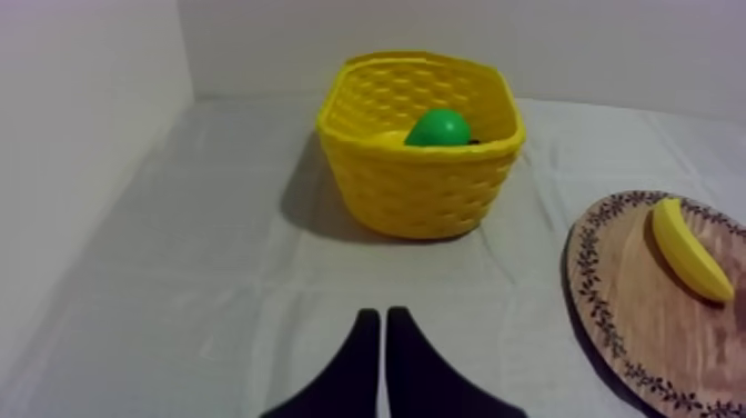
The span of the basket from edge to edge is 17.6 cm.
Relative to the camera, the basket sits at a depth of 35.8 cm.
